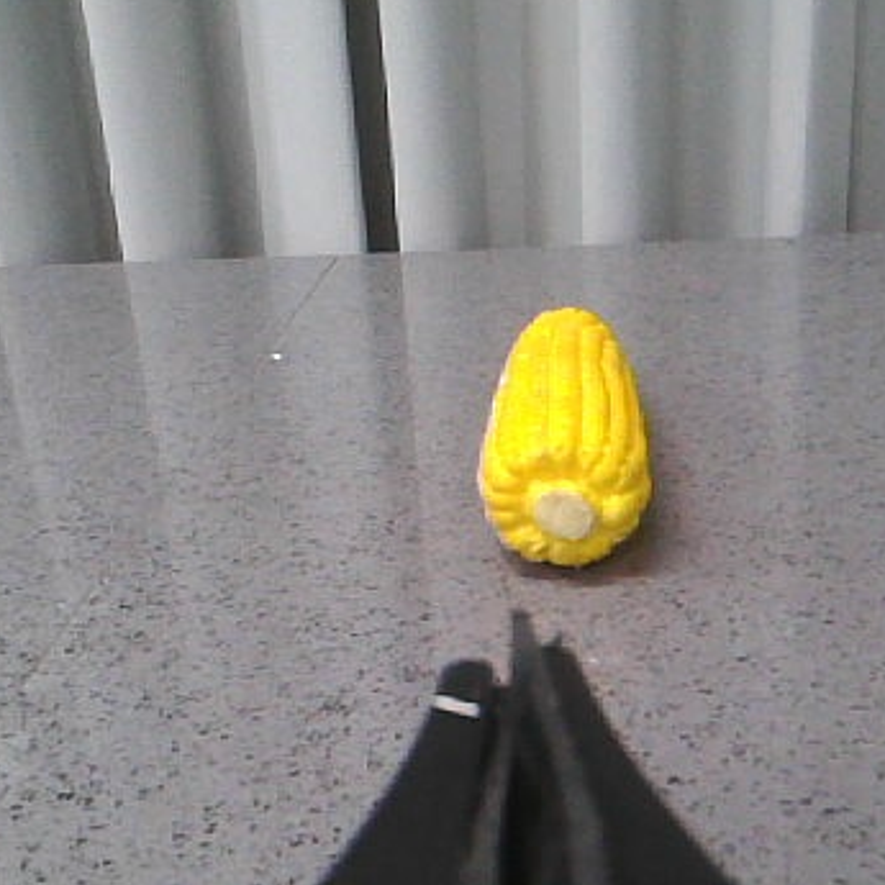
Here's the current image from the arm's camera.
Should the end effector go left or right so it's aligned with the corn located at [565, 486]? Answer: Right!
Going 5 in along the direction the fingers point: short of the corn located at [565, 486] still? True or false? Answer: true
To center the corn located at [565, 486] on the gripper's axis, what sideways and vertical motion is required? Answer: Right 0.6 in and down 2.9 in
